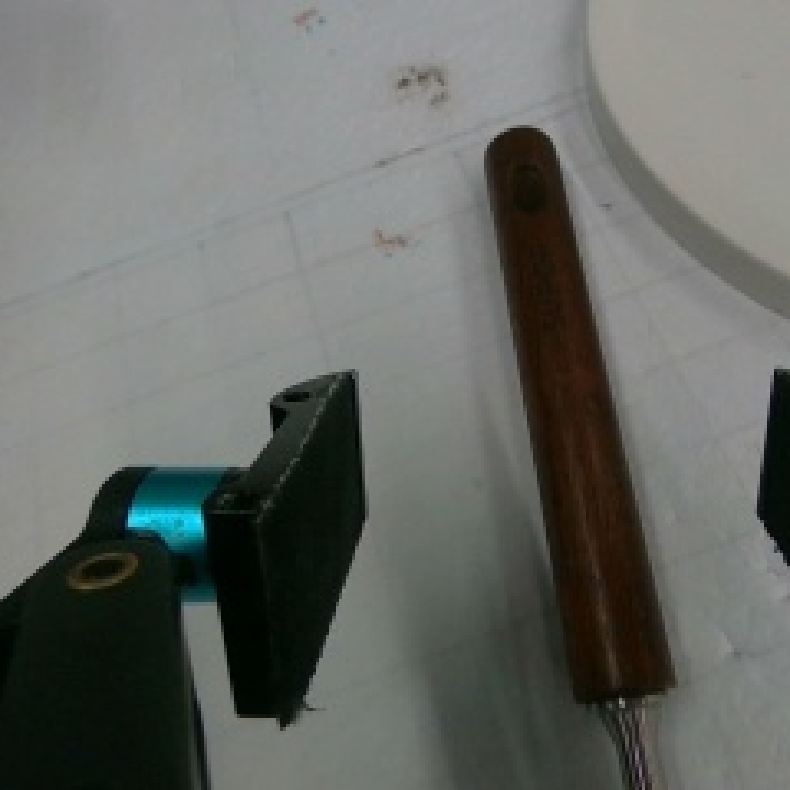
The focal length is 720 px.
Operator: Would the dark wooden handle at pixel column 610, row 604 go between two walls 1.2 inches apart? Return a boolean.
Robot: True
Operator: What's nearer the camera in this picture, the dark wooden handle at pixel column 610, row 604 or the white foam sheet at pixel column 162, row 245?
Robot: The dark wooden handle is closer to the camera.
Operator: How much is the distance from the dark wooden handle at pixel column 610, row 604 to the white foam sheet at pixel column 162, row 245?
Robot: About 15 centimeters.
